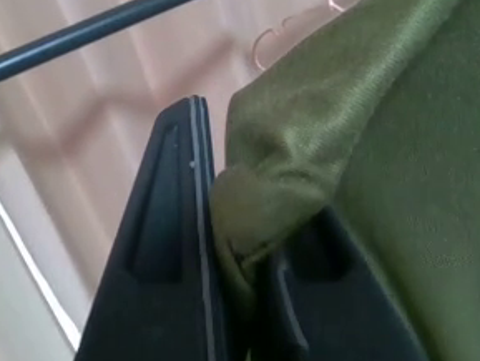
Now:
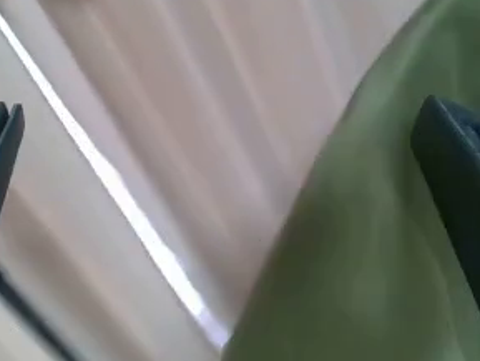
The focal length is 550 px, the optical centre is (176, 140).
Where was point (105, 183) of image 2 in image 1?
[64, 337]
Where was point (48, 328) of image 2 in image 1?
out of view
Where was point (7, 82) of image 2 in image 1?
out of view
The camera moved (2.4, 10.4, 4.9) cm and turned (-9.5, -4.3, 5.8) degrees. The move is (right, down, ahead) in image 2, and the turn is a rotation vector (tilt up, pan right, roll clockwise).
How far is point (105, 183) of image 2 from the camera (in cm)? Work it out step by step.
Same point in image 1: (64, 337)
Lens distortion: small
With the camera's turn undone = (64, 337) rotated by (9.5, 4.3, -5.8) degrees = (125, 245)
Parallax in y = 245 - 183 = 62 px
Pixels from centre = 245 - 140 = 105 px
Depth = (focal length * move down - pixels from centre * move ahead) / parallax = (550 * 10.4 - 105 * 4.9) / 62 = (5720 - 514.5) / 62 = 5205.5 / 62 = 84.0 cm
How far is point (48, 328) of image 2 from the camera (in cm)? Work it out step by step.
Same point in image 1: out of view, so can't triangulate
Depth: about 69.0 cm
